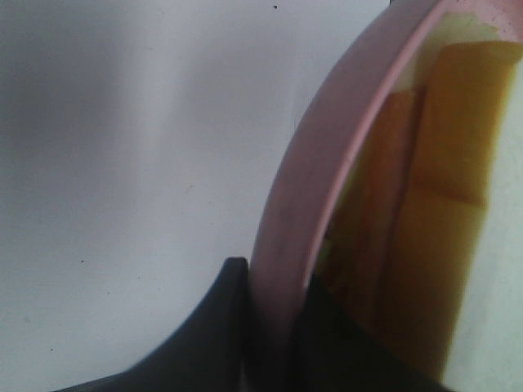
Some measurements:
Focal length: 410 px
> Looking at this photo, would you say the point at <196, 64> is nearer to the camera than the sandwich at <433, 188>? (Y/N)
N
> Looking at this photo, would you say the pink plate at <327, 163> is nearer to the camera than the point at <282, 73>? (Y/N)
Y
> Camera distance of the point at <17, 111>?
about 18.6 centimeters
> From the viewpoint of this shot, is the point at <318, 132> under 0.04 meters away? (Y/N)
N
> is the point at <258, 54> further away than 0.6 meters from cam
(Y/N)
N
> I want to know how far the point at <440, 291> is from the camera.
about 10.2 centimeters
